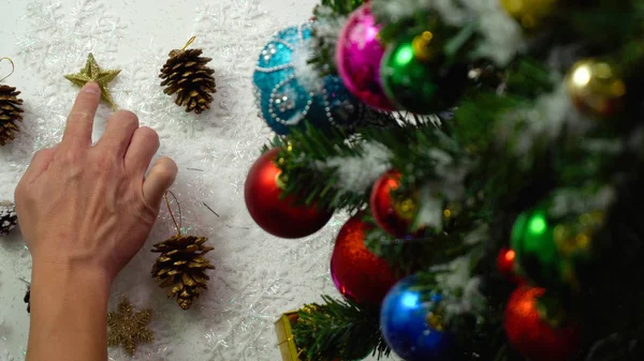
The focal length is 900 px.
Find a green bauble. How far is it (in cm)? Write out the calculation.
Position in the image: (537, 247)
Endpoints: (527, 211), (549, 287)
Size in pixels = √((549 - 527)² + (287 - 211)²) = 79 px
Real size ≈ 4.6 cm
Depth = focal length × real size / size in pixels = 900 × 4.6 / 79 = 52.4 cm
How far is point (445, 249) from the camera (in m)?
0.624
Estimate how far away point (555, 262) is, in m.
0.512
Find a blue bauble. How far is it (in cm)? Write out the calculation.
Position in the image: (297, 91)
Endpoints: (263, 49), (341, 126)
Size in pixels = √((341 - 263)² + (126 - 49)²) = 110 px
Real size ≈ 8.1 cm
Depth = focal length × real size / size in pixels = 900 × 8.1 / 110 = 66.3 cm
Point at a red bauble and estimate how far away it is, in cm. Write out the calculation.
Position in the image: (277, 207)
Endpoints: (249, 170), (307, 235)
Size in pixels = √((307 - 249)² + (235 - 170)²) = 87 px
Real size ≈ 6.4 cm
Depth = focal length × real size / size in pixels = 900 × 6.4 / 87 = 66.2 cm
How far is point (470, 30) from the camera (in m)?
0.511
